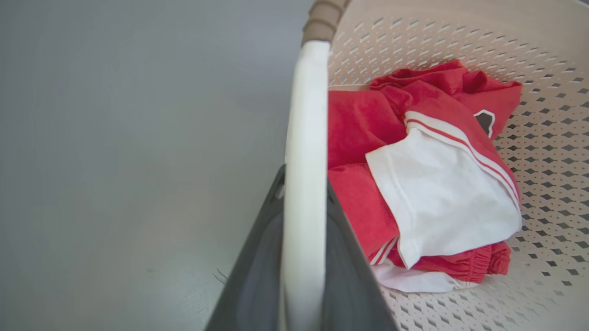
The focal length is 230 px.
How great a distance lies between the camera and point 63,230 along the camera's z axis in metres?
0.24

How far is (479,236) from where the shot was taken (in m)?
0.17

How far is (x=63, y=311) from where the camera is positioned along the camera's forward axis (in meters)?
0.21

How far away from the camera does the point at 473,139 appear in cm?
16.0

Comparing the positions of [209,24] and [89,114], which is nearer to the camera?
[89,114]

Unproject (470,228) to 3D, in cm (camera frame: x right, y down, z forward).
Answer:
(13.5, 5.4, 16.5)

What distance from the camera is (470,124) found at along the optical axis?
0.16 meters

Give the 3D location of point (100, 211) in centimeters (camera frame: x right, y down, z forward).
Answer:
(-22.3, 6.2, 25.0)

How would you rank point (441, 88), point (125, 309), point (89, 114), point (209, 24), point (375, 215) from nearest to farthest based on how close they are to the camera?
1. point (375, 215)
2. point (441, 88)
3. point (125, 309)
4. point (89, 114)
5. point (209, 24)

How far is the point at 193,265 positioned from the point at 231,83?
0.22 metres

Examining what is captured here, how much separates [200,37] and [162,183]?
0.20 meters

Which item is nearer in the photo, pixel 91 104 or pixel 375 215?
pixel 375 215

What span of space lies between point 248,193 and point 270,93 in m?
0.12

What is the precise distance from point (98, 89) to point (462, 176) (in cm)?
37.9

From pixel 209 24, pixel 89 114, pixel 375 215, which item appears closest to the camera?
pixel 375 215

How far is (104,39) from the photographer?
10.32 inches

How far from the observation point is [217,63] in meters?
0.30

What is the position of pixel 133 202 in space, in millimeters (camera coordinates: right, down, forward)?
(-186, 53, 256)

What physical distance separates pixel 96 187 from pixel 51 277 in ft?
0.34

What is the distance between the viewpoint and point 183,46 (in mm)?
289

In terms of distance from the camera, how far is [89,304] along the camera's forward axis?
0.701 feet

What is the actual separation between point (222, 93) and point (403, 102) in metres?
0.22
